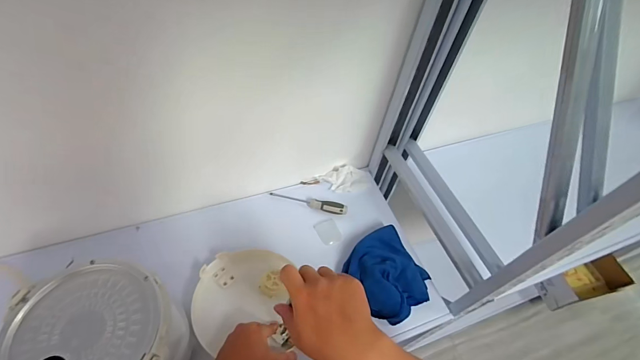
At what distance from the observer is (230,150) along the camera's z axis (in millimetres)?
799

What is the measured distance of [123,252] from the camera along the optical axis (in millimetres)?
696

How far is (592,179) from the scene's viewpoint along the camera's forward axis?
429 millimetres

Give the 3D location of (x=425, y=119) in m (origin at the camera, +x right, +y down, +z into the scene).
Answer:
(0.239, -0.139, 0.748)

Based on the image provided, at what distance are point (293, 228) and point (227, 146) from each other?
10.13 inches

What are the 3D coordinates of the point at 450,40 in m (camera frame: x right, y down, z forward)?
(0.234, -0.252, 0.589)

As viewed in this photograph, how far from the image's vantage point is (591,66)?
1.221 feet

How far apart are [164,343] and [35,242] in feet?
1.570

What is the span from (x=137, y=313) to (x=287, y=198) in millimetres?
413

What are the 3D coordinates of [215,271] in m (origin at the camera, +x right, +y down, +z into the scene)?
(-0.203, 0.177, 0.632)

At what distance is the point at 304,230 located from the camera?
759 mm

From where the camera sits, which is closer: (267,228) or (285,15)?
(285,15)

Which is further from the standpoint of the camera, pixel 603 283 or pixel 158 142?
pixel 603 283

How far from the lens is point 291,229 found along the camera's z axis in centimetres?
75.6

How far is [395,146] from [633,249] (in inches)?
89.23

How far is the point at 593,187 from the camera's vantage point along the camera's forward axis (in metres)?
0.435

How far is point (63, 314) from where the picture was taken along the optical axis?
16.95 inches

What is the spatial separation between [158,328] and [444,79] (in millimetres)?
663

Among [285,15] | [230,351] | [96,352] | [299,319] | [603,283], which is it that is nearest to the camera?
[299,319]

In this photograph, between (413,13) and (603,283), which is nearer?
(413,13)

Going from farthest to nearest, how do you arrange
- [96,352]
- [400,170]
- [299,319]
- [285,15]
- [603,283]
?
[603,283], [400,170], [285,15], [96,352], [299,319]

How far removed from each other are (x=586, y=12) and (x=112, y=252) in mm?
872

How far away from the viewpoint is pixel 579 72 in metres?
0.368
